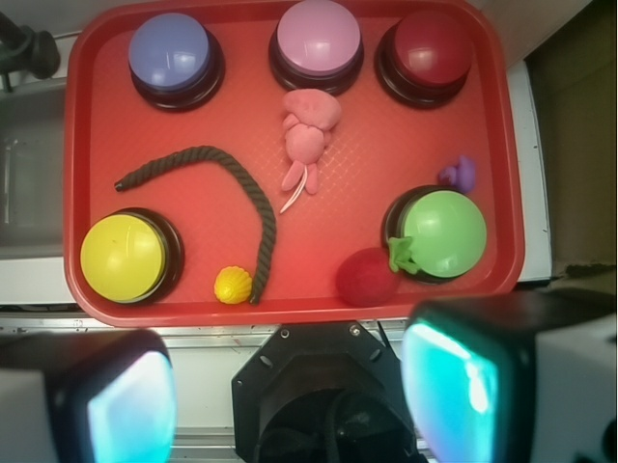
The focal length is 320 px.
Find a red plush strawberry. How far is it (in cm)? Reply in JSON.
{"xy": [369, 276], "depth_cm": 24.0}
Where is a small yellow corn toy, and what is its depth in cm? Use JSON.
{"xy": [233, 284], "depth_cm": 25.5}
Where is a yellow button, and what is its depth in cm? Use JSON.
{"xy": [125, 256], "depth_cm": 24.4}
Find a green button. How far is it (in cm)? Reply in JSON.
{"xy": [442, 232], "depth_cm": 24.9}
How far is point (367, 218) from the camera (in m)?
0.282
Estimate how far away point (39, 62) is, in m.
0.288
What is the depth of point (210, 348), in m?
0.281
